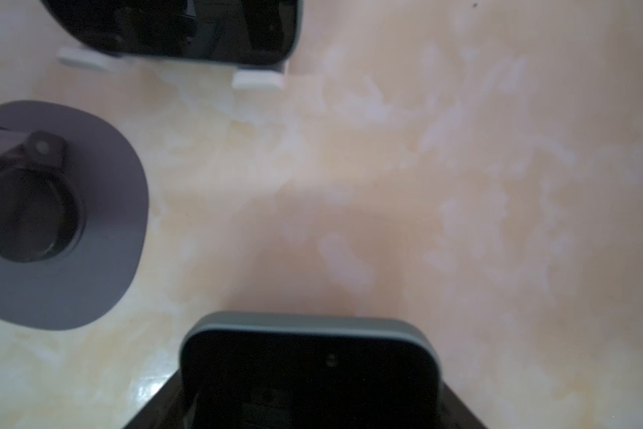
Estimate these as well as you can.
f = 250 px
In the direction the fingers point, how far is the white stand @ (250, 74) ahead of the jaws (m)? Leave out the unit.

0.022

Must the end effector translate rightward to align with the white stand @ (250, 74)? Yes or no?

No

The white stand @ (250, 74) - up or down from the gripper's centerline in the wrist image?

up

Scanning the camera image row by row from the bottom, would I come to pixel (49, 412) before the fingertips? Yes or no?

Yes

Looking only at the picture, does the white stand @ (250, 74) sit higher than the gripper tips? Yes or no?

Yes

